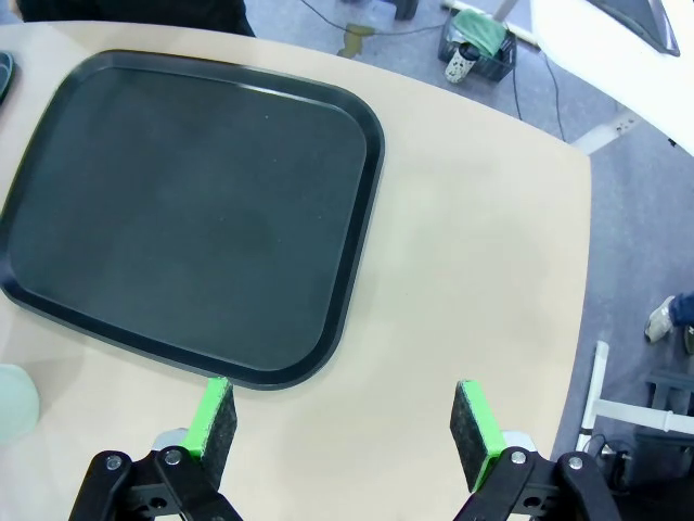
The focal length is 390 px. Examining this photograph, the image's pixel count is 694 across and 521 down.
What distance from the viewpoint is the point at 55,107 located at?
0.30 m

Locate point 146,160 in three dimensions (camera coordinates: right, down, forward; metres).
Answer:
(-0.180, -0.098, 0.309)

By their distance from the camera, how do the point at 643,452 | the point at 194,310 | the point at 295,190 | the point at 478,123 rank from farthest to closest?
the point at 643,452
the point at 478,123
the point at 295,190
the point at 194,310

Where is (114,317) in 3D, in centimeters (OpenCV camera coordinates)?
(-19.7, 4.0, 28.8)

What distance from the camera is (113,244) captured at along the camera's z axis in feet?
0.97

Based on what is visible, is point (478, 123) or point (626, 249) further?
point (626, 249)

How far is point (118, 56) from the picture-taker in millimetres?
309

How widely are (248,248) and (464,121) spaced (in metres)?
0.24

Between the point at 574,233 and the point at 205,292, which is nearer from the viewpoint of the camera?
the point at 205,292

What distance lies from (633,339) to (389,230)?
60.92 inches

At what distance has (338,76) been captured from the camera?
1.137 ft

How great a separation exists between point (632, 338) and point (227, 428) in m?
1.73

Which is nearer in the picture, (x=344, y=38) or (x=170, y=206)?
(x=170, y=206)

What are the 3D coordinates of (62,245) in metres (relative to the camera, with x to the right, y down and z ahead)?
(-0.259, -0.021, 0.288)

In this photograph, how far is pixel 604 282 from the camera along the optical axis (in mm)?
1319

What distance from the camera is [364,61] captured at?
1312 mm

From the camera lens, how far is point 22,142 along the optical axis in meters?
0.29

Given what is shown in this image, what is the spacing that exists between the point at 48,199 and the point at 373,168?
1.014ft

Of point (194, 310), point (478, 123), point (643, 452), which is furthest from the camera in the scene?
point (643, 452)

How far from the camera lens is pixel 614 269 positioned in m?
1.33

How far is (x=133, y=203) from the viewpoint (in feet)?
0.99

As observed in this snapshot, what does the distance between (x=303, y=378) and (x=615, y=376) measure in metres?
1.52

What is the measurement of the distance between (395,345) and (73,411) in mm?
298
